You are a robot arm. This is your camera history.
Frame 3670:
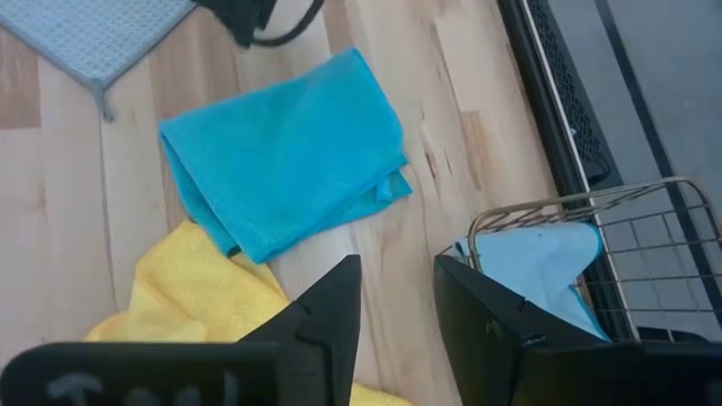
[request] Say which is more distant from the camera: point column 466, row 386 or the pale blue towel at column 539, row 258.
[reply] The pale blue towel at column 539, row 258.
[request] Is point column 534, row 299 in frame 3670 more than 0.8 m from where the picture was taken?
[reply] No.
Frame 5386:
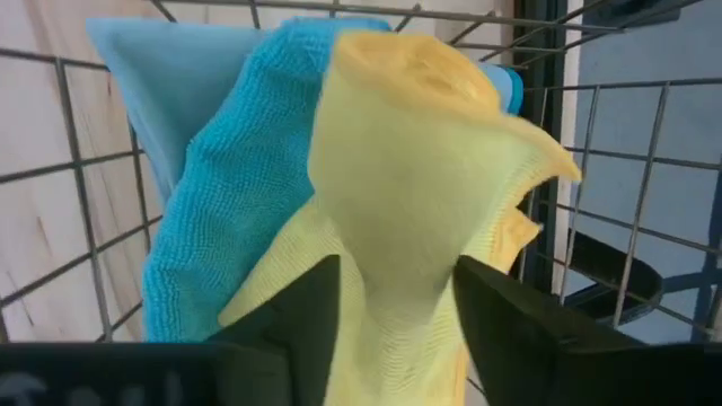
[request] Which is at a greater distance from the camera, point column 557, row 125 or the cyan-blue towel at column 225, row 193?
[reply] Point column 557, row 125.
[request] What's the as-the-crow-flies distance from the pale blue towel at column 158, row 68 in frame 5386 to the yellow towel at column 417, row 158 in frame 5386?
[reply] 0.089 m.
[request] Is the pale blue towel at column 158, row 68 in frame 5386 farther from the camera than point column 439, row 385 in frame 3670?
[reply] No.
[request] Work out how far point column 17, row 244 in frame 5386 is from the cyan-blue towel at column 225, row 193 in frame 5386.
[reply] 0.147 m.
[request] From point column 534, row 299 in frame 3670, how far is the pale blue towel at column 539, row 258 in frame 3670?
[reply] 0.043 m.
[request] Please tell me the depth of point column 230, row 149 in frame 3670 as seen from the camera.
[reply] 0.317 m.
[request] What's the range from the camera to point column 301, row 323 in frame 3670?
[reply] 0.065 m.
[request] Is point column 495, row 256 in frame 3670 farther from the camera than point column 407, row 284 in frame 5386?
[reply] Yes.
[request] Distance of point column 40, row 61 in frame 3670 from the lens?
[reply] 0.316 m.
